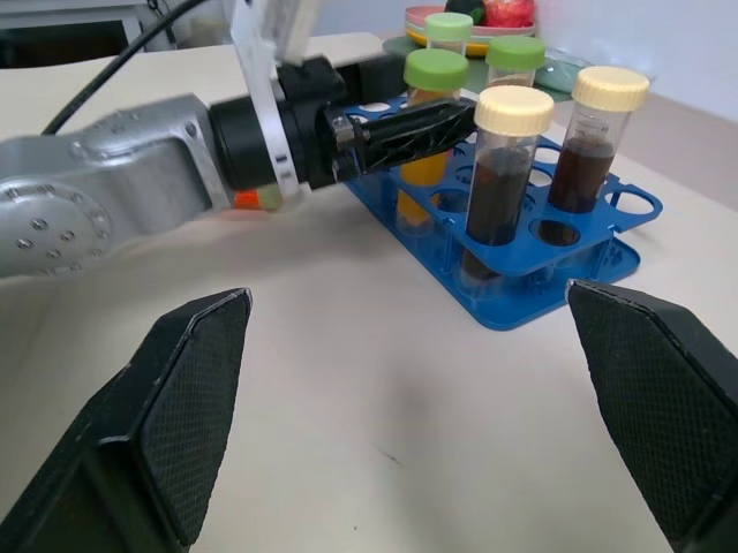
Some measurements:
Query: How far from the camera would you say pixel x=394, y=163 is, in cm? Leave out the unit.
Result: 23.1
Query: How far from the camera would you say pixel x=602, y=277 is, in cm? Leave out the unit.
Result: 27.9
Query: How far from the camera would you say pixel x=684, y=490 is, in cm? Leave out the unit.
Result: 6.5
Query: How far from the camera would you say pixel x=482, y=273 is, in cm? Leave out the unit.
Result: 25.4
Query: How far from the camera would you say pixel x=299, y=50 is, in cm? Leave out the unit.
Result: 21.5
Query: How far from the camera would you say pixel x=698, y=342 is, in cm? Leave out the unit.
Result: 6.7
